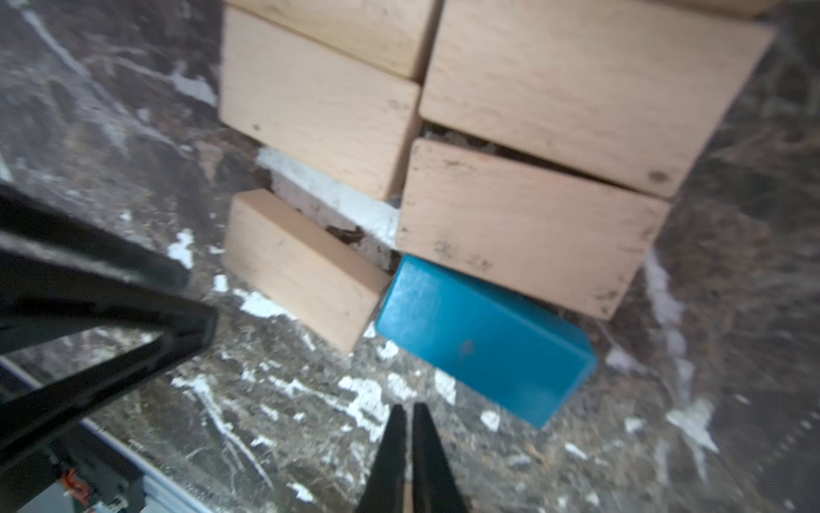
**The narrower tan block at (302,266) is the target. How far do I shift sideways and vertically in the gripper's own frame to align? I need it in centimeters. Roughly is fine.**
Move the gripper 4 centimeters left and 4 centimeters up.

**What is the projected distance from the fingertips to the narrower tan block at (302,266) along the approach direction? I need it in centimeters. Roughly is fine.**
Something like 2 centimeters.

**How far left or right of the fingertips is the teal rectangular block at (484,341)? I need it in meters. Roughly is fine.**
About 0.02 meters right.

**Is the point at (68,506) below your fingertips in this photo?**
Yes.

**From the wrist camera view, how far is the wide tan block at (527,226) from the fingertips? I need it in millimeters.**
I'd put it at 69 millimeters.

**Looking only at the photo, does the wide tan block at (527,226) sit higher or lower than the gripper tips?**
In the photo, the wide tan block at (527,226) appears higher than the gripper tips.

